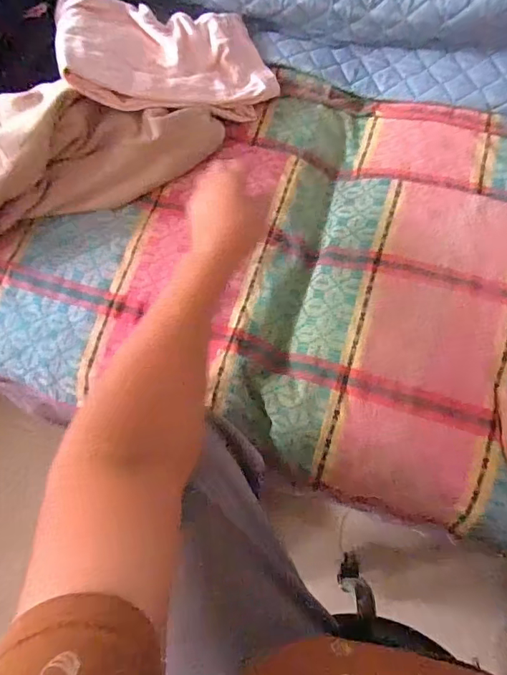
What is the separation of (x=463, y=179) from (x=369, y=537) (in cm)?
62.5

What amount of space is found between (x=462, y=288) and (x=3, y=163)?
0.580 m

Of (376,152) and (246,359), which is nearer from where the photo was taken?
(246,359)

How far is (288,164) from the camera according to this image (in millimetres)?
637

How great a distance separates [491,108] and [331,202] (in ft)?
0.866

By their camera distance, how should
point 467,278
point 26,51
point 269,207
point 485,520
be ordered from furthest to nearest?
point 26,51, point 269,207, point 467,278, point 485,520

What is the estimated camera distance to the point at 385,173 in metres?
0.631

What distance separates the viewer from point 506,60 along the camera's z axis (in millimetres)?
647

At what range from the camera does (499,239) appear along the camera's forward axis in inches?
22.43

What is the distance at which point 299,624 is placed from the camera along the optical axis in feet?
1.391

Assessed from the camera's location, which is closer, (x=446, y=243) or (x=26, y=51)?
(x=446, y=243)

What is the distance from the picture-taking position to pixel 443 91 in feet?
2.184

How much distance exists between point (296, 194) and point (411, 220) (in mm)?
160

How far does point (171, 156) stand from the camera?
626 mm

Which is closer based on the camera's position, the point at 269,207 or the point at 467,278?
the point at 467,278

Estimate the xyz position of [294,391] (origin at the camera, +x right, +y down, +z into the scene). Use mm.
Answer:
(49, 64, 537)

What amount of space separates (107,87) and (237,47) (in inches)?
8.71

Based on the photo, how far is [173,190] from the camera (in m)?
0.627

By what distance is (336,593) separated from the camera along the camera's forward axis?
76.0 centimetres

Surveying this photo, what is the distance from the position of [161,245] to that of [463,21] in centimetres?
49.7

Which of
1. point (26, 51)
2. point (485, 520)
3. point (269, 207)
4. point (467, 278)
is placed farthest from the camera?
point (26, 51)

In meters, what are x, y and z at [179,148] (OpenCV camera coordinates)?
(-0.103, -0.262, 0.625)

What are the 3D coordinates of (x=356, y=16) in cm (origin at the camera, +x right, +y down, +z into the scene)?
(14.6, -45.5, 64.2)
